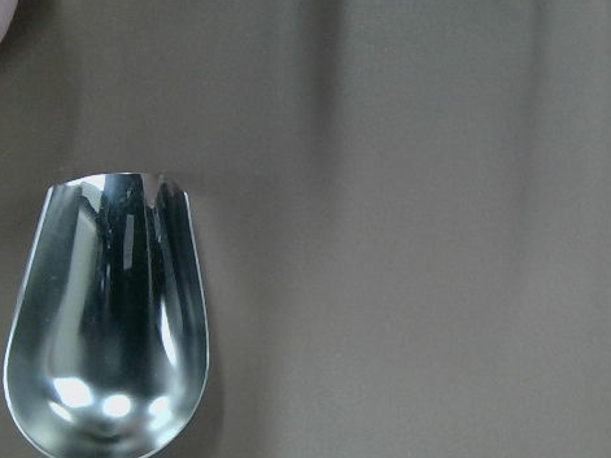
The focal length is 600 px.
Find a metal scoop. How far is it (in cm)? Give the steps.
Pixel: (105, 369)
Edge pixels: (5, 368), (193, 411)
Size in the image = √((193 − 5)² + (411 − 368)²) = 193 px
Actual size ≈ 9.2 cm
Distance = focal length × actual size / size in the image = 600 × 9.2 / 193 = 28.6 cm
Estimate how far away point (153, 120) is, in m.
0.321
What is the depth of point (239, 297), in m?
0.328
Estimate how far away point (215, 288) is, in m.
0.328
